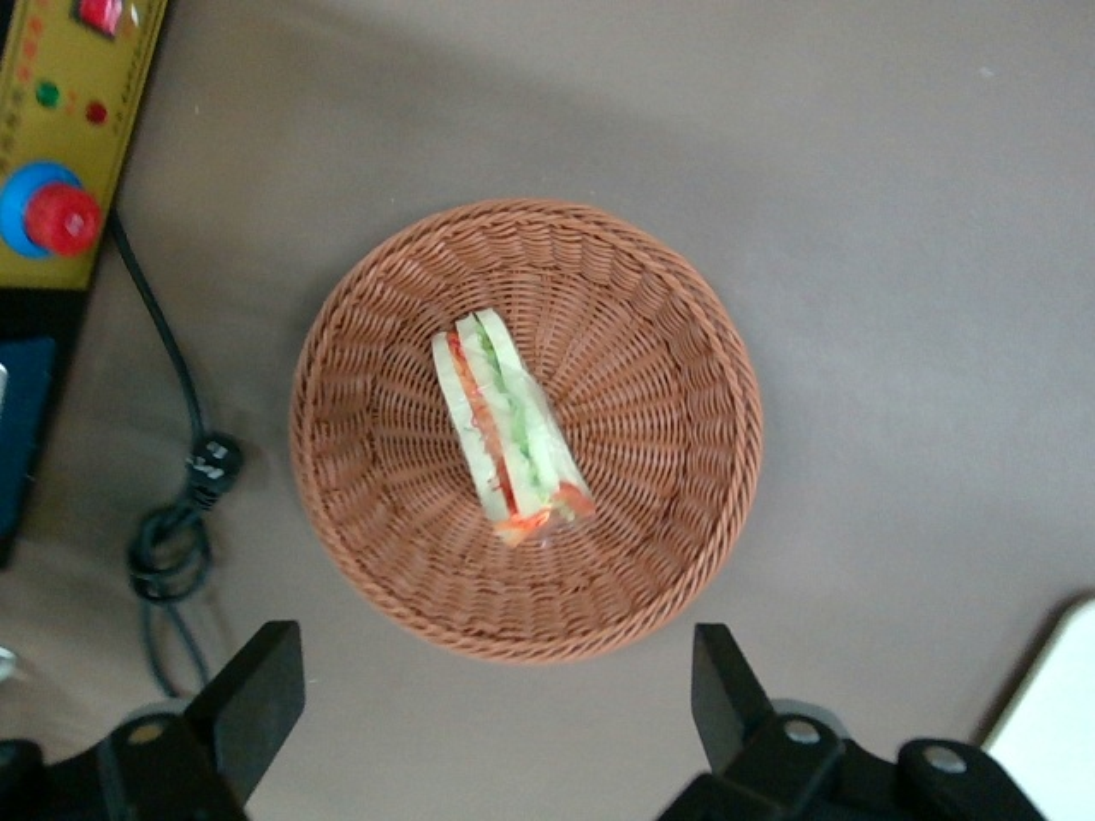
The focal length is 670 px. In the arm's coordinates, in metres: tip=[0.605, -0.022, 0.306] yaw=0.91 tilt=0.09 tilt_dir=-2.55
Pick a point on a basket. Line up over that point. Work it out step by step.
Basket: at (685, 513)
Spot straight below the gripper: (557, 470)
Error right in the picture ~ 0.077 m
Error up in the picture ~ -0.047 m
Picture right, in the arm's axes = (cos(yaw), sin(yaw)) = (cos(0.91), sin(0.91)) = (0.614, 0.790)
Picture up, in the arm's axes = (-sin(yaw), cos(yaw)) = (-0.790, 0.614)
Move = error right * picture right + error up * picture up = 0.077 * (0.614, 0.790) + (-0.047) * (-0.790, 0.614) = (0.084, 0.032) m
Goal = tip + move = (0.605, -0.022) + (0.084, 0.032) = (0.689, 0.010) m
Length of the move = sqrt(0.084**2 + 0.032**2) = 0.090 m
Already lined up (within 0.02 m)? 0.090 >= 0.02, so no
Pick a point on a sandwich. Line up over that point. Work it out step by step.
Sandwich: at (505, 437)
Spot straight below the gripper: (557, 470)
Error right in the picture ~ -0.028 m
Error up in the picture ~ 0.016 m
Picture right, in the arm's axes = (cos(yaw), sin(yaw)) = (cos(0.91), sin(0.91)) = (0.614, 0.790)
Picture up, in the arm's axes = (-sin(yaw), cos(yaw)) = (-0.790, 0.614)
Move = error right * picture right + error up * picture up = -0.028 * (0.614, 0.790) + 0.016 * (-0.790, 0.614) = (-0.030, -0.012) m
Goal = tip + move = (0.605, -0.022) + (-0.030, -0.012) = (0.575, -0.034) m
Length of the move = sqrt((-0.030)**2 + (-0.012)**2) = 0.032 m
Already lined up (within 0.02 m)? 0.032 >= 0.02, so no
